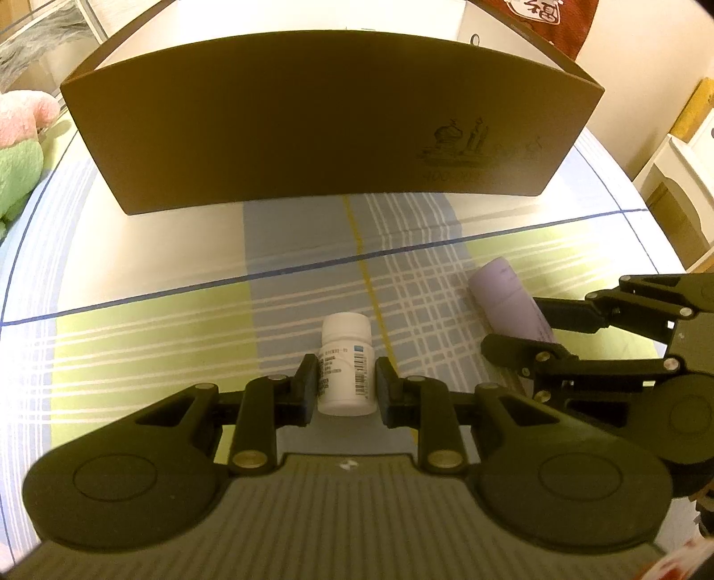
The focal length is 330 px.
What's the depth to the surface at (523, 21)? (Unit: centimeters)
approx. 28 centimeters

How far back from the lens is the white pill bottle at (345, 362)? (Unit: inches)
approx. 6 inches

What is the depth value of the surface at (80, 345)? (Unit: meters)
approx. 0.16 meters

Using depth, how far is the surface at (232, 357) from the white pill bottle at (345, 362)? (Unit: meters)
approx. 0.07 meters

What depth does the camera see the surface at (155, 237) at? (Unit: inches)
approx. 8 inches

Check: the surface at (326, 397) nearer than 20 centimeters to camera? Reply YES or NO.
YES

